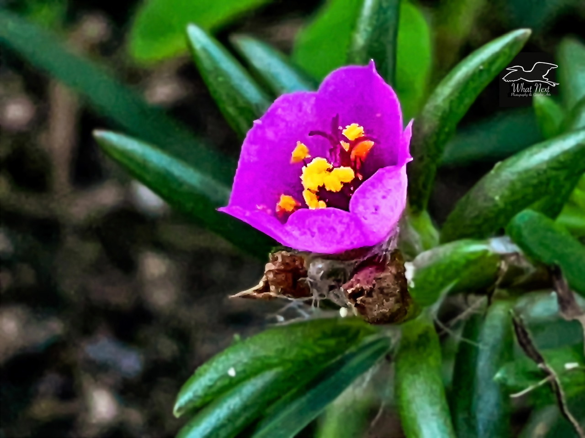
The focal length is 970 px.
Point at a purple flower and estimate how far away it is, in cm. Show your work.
Location: (326, 165)
Opposite edges: (267, 233), (391, 88)
Size in pixels = √((391 − 267)² + (233 − 88)²) = 191 px
Real size ≈ 1.1 cm
Distance from the camera = focal length × real size / size in pixels = 970 × 1.1 / 191 = 5.6 cm
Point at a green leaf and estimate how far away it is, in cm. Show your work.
Location: (270, 355)
Opposite edges: (177, 395), (365, 323)
Size in pixels = √((365 − 177)² + (395 − 323)²) = 201 px
Real size ≈ 1.3 cm
Distance from the camera = focal length × real size / size in pixels = 970 × 1.3 / 201 = 6.3 cm
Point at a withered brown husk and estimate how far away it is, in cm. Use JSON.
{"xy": [281, 278], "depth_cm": 5.5}
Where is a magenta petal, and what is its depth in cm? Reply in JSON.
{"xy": [276, 152], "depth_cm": 5.7}
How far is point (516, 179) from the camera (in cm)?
6.2
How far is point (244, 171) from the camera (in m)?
0.055
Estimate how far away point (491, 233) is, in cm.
6.5
